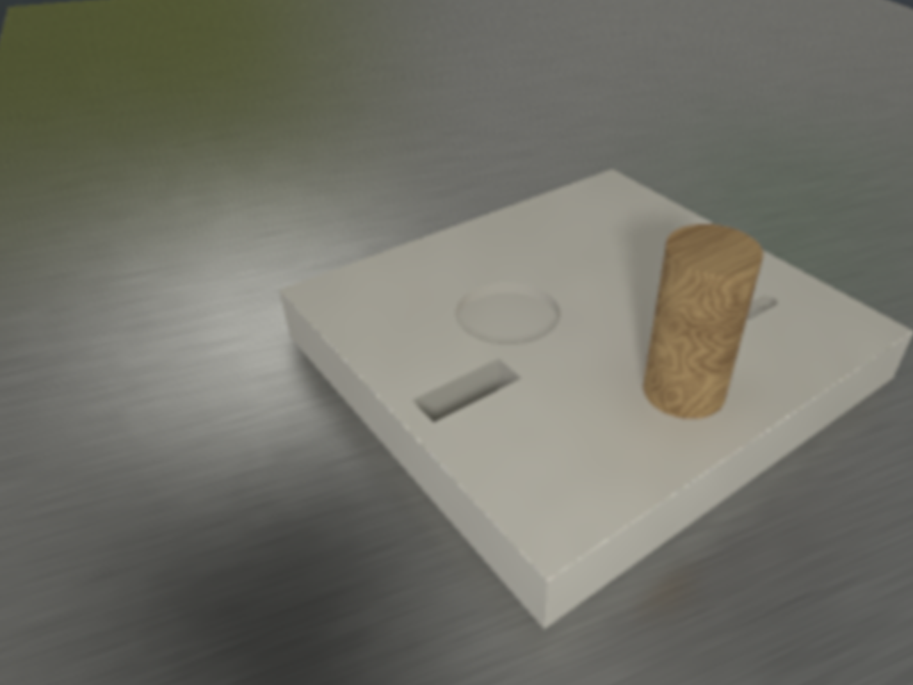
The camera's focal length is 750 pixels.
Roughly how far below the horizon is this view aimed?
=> 39 degrees
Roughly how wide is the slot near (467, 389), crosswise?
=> 1.6 centimetres
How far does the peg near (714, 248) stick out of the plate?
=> 6.8 centimetres
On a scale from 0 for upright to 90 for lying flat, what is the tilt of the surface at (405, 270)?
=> 90 degrees
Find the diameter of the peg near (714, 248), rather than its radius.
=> 3.4 centimetres
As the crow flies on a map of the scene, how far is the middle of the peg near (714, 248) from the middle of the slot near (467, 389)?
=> 8.9 centimetres
